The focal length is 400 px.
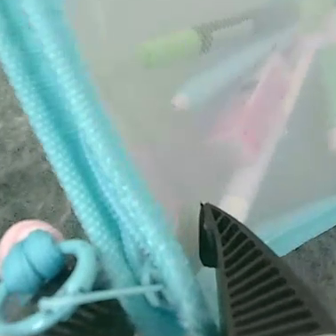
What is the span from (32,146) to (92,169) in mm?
134

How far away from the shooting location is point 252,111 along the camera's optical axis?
17.8 cm

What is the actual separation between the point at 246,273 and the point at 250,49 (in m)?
0.129

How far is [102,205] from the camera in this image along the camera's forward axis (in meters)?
0.084

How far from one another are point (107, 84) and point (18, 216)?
0.084m

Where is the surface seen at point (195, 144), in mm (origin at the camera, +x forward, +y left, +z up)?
(164, -11, 10)

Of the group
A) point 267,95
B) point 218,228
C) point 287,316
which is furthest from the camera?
point 267,95

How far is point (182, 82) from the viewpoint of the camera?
169mm

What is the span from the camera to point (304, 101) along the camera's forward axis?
0.186 metres

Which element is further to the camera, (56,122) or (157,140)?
(157,140)

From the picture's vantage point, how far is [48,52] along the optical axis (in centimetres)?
8.3

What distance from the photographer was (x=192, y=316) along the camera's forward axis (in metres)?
0.081

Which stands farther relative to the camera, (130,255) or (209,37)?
(209,37)

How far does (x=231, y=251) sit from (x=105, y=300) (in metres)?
0.030

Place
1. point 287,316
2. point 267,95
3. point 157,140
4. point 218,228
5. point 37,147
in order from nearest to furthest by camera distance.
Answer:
point 287,316 < point 218,228 < point 157,140 < point 267,95 < point 37,147

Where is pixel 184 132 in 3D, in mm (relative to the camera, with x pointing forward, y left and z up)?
(164, -7, 14)

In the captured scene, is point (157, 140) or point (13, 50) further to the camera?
point (157, 140)

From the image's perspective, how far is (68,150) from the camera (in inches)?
3.31

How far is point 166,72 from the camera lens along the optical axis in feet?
0.549

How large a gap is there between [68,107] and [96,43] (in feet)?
0.275

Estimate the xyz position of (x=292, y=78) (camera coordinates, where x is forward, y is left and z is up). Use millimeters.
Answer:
(187, -60, 43)

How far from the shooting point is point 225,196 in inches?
6.45

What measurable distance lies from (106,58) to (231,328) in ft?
0.392
